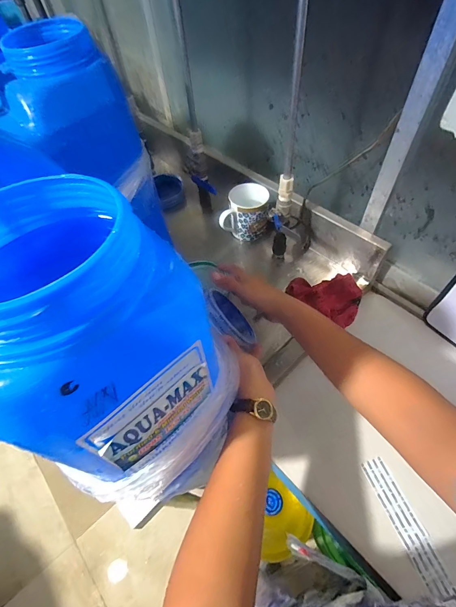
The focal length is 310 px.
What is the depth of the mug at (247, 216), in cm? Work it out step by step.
Opposite edges: (244, 183), (244, 242)
True size ~ 13.6 cm
Apparent size = 242 - 183 = 59 px
Distance = focal length * true size / apparent size = 310 * 13.6 / 59 = 71.5 cm
